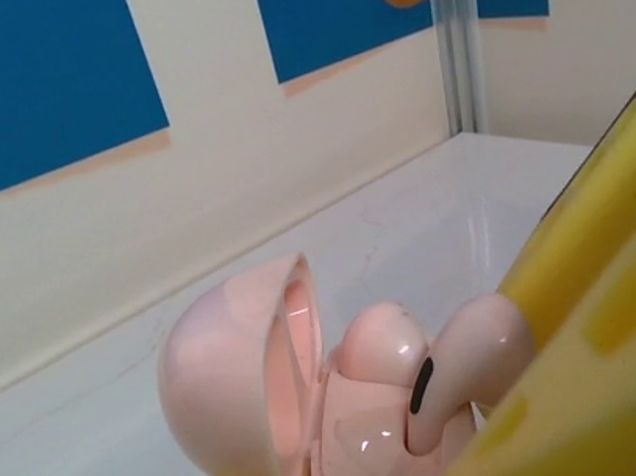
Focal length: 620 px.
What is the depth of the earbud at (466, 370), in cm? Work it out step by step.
True size ≈ 2.2 cm
Endpoints: (408, 447), (516, 306)
Size in pixels = √((516 - 408)² + (447 - 306)²) = 178 px
Depth = focal length · true size / size in pixels = 620 · 2.2 / 178 = 7.7 cm
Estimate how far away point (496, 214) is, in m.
0.567
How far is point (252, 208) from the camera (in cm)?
62.4
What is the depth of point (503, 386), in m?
0.076
